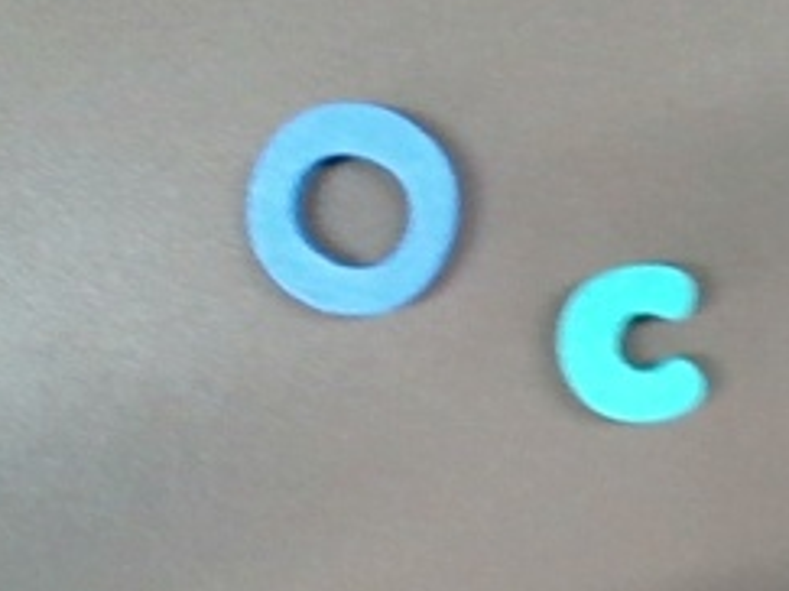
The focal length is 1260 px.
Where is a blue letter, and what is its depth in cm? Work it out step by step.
Location: (329, 134)
Opposite edges: (248, 211), (459, 211)
Size in pixels = 459 - 248 = 211 px
Real size ~ 3.3 cm
Distance = focal length * real size / size in pixels = 1260 * 3.3 / 211 = 19.7 cm
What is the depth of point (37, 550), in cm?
21.4
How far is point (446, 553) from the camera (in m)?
0.212
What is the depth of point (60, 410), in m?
0.210
